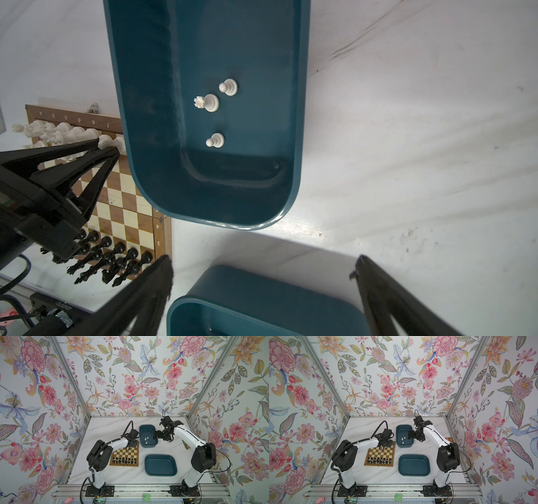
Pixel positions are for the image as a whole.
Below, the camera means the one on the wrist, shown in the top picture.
tool tip to the rook at (207, 101), distance please 16.5 cm
